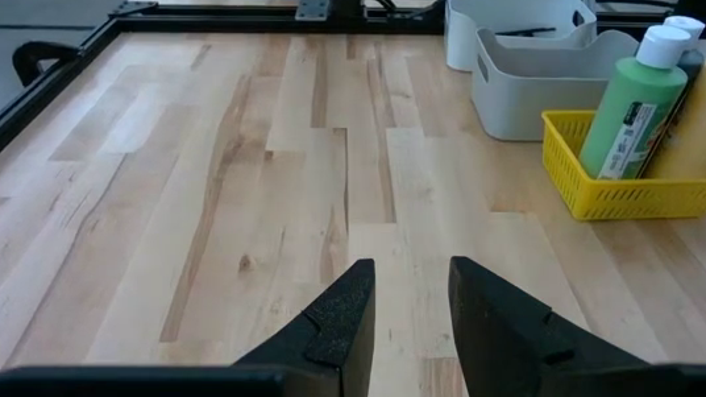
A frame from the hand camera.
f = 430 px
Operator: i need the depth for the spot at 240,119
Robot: 51.6 centimetres.
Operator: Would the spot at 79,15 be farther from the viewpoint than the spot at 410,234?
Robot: Yes.
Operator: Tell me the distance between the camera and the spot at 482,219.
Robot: 38.5 centimetres.
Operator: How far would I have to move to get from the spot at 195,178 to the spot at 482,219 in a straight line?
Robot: 28.2 centimetres.
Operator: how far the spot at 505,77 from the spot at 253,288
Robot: 31.6 centimetres.
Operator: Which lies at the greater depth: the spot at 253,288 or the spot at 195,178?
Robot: The spot at 195,178.
